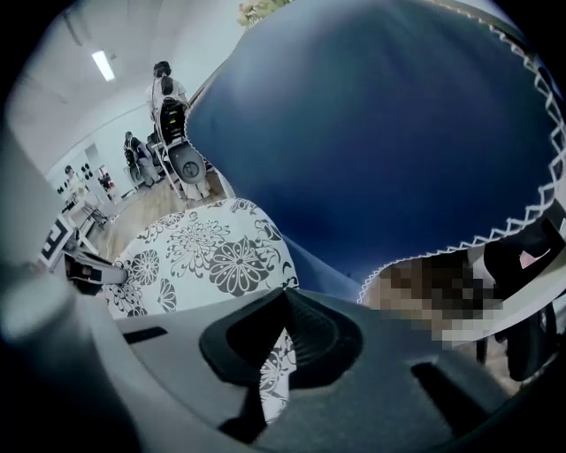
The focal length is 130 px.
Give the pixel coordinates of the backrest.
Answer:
(389, 142)

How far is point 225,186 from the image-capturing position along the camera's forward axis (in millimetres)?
631

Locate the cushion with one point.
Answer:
(199,251)
